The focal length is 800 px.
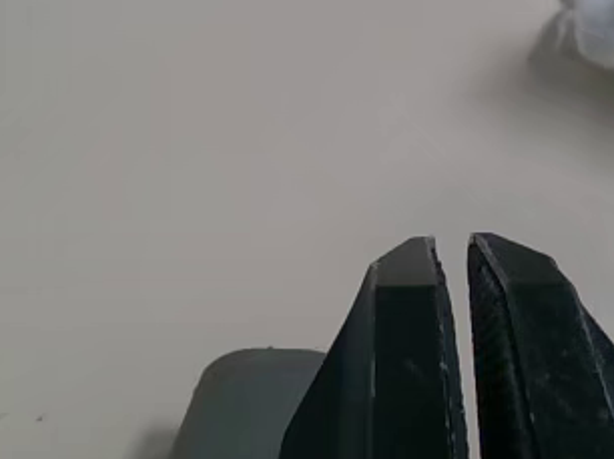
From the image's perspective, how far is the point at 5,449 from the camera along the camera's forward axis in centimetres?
19.0

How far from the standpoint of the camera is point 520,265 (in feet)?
0.268

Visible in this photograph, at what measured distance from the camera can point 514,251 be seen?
0.085 meters

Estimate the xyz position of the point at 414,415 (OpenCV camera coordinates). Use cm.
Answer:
(0.9, 1.5, 6.4)

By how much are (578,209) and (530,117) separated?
2.12 inches

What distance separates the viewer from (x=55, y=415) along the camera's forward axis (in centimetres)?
19.6

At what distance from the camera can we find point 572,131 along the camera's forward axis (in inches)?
11.34

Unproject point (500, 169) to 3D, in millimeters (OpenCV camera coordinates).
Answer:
(68, -21, 271)

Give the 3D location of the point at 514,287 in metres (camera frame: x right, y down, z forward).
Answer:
(0.021, 0.006, 0.077)

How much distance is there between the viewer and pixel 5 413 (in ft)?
0.647

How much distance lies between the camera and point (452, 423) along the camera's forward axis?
0.063 m

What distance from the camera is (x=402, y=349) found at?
0.071 metres

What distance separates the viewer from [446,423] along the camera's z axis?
0.206ft
